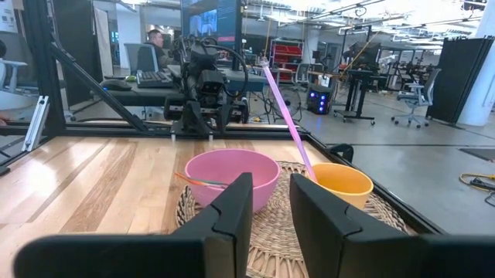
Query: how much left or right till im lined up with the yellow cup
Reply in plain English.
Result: The side-to-side move that centers the gripper on the yellow cup is 4.6 in right.
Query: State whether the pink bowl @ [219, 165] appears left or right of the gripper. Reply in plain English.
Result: The lateral correction needed for the pink bowl is to the left.
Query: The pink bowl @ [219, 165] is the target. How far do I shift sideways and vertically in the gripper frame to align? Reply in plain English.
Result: Aligning the claw with the pink bowl @ [219, 165] in the end effector's frame takes 2.6 in left and 6.0 in down.
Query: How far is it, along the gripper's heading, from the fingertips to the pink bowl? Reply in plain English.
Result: In the gripper's forward direction, the gap from the tips to the pink bowl measures 12.6 in.
